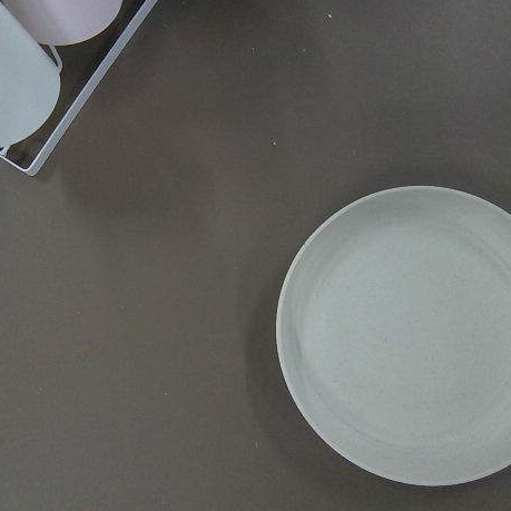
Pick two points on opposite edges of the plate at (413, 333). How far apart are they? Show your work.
Actual size ≈ 20.1 cm
Edges: (410, 187), (410, 483)
Apparent size = 483 - 187 = 296 px
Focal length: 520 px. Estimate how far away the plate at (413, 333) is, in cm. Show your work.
Distance = focal length · actual size / apparent size = 520 · 20.1 / 296 = 35.3 cm
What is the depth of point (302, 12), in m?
0.41
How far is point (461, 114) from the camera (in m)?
0.39
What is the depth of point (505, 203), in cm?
38.1
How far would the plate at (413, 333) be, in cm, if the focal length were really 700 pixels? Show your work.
Distance = focal length · actual size / apparent size = 700 · 20.1 / 296 = 47.5 cm
